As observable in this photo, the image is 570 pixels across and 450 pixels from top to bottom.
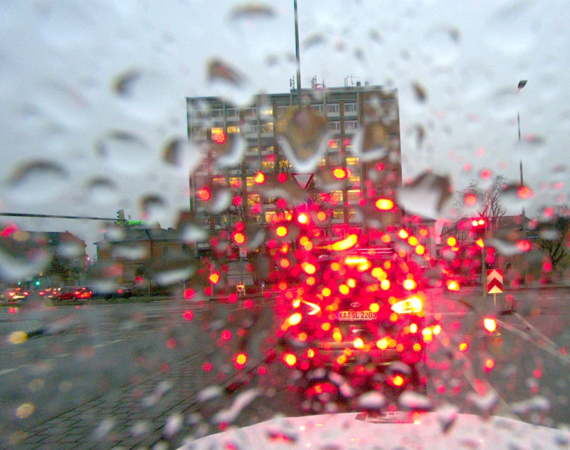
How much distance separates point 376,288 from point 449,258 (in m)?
8.22

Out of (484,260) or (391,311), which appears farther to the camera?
(484,260)

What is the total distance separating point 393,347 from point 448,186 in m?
11.9

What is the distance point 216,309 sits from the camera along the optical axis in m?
29.7

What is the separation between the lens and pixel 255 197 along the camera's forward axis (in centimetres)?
1322

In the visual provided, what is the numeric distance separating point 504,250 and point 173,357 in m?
9.62

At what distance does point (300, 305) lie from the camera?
16.6ft

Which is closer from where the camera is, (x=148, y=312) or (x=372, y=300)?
(x=372, y=300)

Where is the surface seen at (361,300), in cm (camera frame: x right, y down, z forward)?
(95, 92, 472)

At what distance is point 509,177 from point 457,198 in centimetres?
211

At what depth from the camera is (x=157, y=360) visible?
7411mm

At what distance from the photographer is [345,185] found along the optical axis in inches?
512

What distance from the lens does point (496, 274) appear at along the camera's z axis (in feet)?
36.3

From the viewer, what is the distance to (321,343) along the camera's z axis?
4643 millimetres

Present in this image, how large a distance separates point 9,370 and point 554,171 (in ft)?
44.3

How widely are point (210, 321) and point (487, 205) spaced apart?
21.7 metres

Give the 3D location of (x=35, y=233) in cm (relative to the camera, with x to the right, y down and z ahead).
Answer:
(-4035, 203, 7791)

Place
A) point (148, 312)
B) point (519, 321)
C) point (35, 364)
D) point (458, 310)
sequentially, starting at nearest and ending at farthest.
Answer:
point (35, 364) → point (519, 321) → point (458, 310) → point (148, 312)

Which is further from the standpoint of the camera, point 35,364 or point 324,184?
point 324,184

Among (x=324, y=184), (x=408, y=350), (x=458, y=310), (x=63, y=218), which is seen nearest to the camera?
(x=408, y=350)

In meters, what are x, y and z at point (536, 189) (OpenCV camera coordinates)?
(7.59, -1.17, 10.58)

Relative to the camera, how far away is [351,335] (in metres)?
4.64

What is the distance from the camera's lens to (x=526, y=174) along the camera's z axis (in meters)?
13.3
